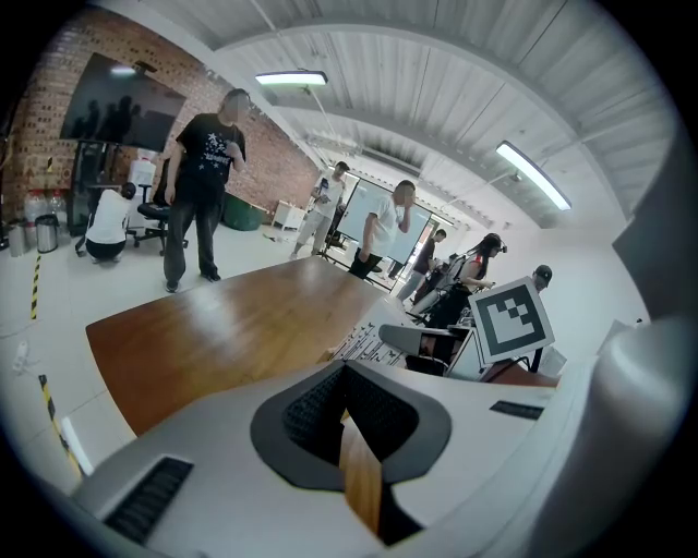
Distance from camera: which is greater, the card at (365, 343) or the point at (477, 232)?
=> point at (477, 232)
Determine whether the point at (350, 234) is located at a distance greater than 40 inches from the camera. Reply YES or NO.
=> YES
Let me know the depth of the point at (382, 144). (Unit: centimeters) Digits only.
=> 302.5
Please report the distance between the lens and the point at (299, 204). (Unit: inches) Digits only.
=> 205.4
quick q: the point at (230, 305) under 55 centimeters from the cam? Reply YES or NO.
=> YES
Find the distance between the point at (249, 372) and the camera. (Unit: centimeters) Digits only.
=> 21.8
